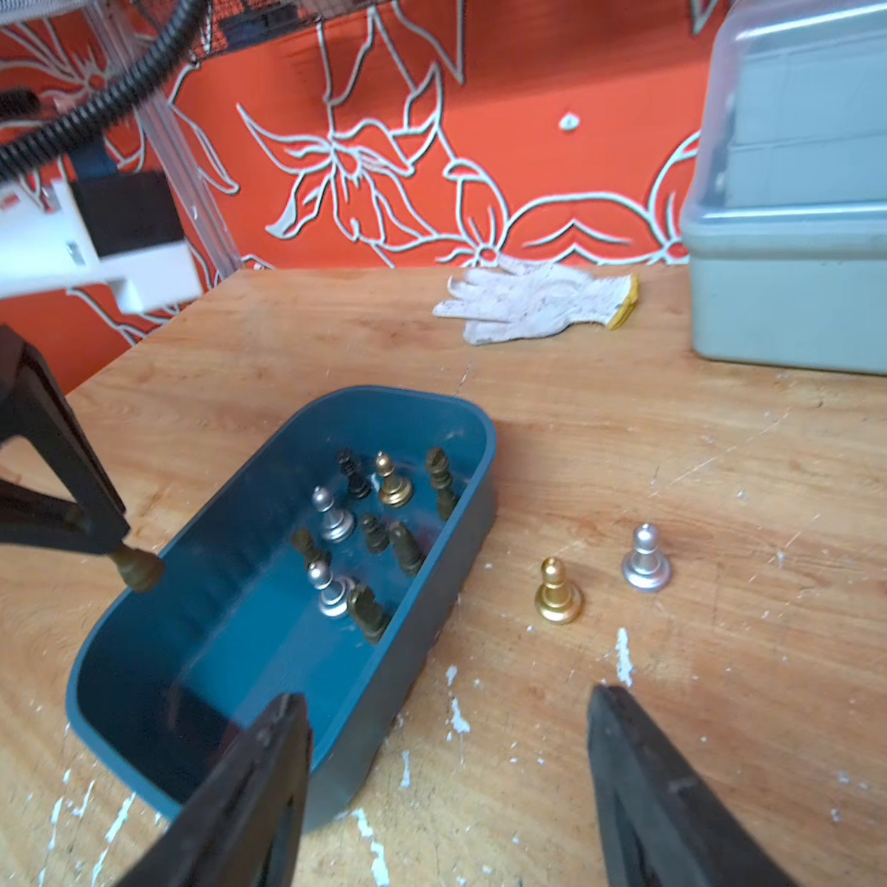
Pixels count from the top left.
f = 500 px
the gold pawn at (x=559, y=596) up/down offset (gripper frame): 107 mm down.
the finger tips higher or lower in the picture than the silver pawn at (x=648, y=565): Lower.
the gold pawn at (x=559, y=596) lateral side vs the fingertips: Right.
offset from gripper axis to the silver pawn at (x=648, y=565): 108 mm right and 95 mm down.
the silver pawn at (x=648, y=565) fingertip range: 209 mm.
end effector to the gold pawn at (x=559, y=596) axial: 143 mm.
